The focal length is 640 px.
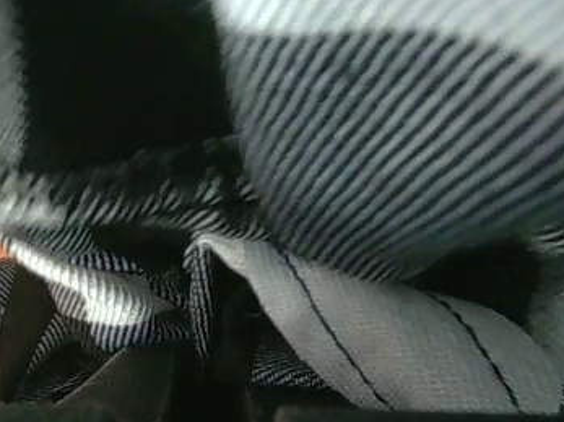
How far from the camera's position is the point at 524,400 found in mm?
85

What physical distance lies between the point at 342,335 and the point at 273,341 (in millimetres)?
13

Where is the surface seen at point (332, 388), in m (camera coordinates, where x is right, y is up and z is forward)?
(0.006, -0.023, 0.084)

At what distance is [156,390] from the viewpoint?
0.269ft

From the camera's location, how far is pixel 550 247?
0.109m

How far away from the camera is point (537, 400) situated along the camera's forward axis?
0.281ft

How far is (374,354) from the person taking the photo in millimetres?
86

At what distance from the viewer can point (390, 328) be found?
3.43 inches

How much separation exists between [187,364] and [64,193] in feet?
0.103

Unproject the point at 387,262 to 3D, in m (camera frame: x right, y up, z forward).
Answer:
(0.014, -0.007, 0.085)

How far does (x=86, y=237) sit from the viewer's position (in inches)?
3.60

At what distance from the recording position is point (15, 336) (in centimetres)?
11.0

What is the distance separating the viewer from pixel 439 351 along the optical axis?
0.284 feet

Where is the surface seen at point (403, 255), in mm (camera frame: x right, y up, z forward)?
(15, -6, 83)
